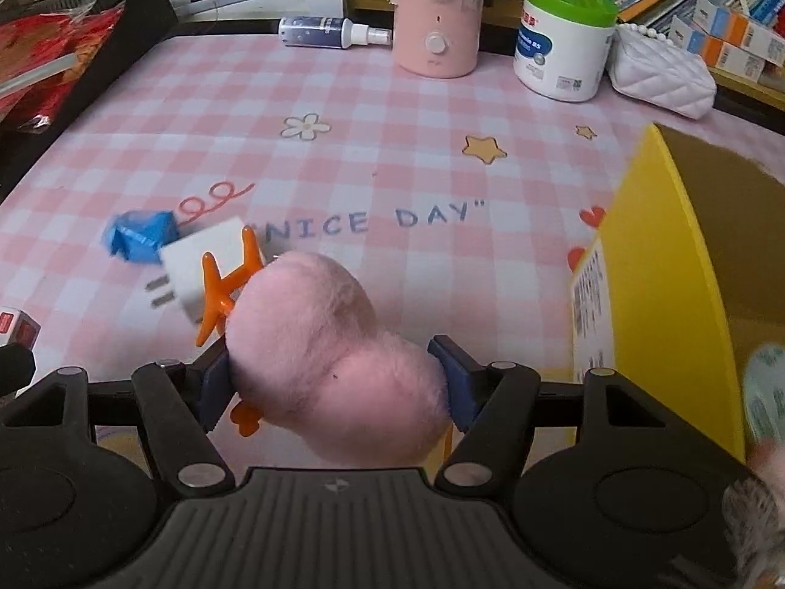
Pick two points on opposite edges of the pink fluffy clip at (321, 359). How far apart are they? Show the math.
Actual size ≈ 5.7 cm
Opposite edges: (230, 359), (436, 359)
Size in pixels = 436 - 230 = 206 px
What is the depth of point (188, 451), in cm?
6.2
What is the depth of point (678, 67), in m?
0.343
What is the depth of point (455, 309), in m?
0.241
